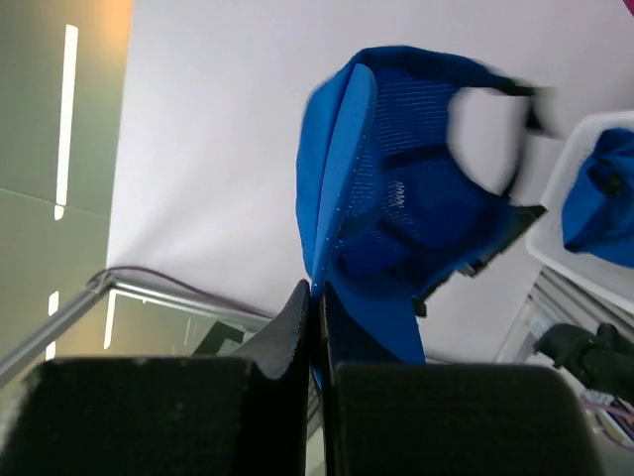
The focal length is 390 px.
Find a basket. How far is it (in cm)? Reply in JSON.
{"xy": [608, 280], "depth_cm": 57.0}
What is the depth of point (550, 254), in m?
0.68
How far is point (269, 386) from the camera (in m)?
0.04
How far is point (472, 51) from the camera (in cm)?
68.8
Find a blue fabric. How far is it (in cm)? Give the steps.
Position in the image: (597, 213)
Opposite edges: (597, 140), (597, 256)
Span in the image = 256 − 140 = 116 px
Actual span ≈ 19.8 cm
Distance = focal length × actual span / span in the image = 390 × 19.8 / 116 = 66.6 cm
